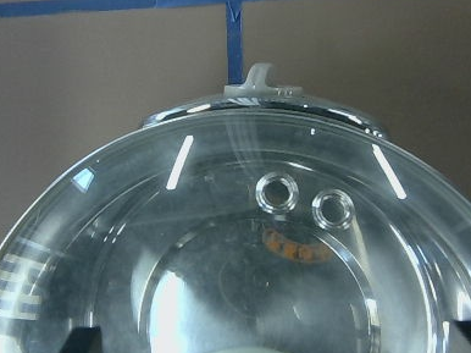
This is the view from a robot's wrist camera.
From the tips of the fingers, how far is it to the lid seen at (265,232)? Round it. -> 11 cm
